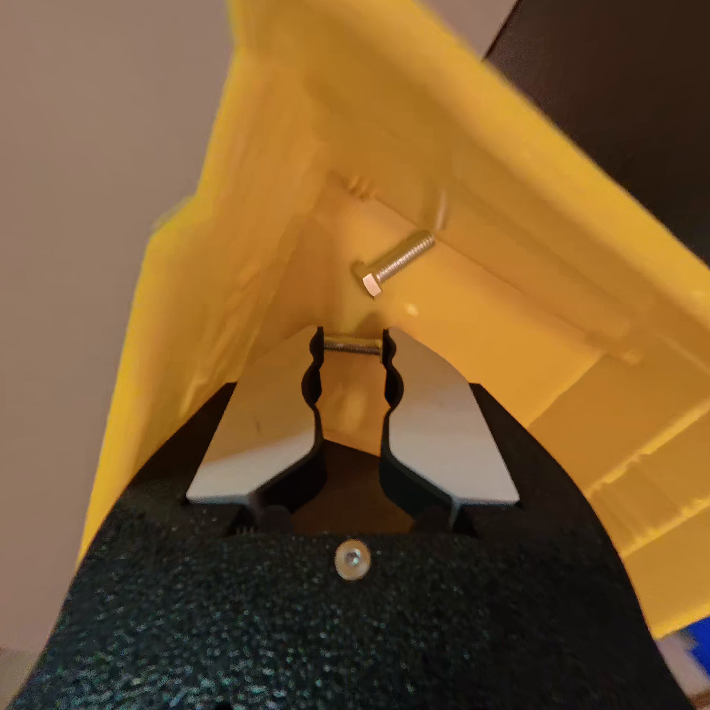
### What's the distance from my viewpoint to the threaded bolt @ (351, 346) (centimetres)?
around 15.5cm

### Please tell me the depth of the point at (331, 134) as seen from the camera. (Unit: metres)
around 0.072m

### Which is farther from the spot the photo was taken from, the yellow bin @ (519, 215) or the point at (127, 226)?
the point at (127, 226)

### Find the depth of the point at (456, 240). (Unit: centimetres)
around 12.3cm

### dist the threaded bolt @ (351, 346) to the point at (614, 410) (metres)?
around 0.146m

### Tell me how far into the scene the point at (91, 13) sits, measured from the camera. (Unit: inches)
around 3.9in

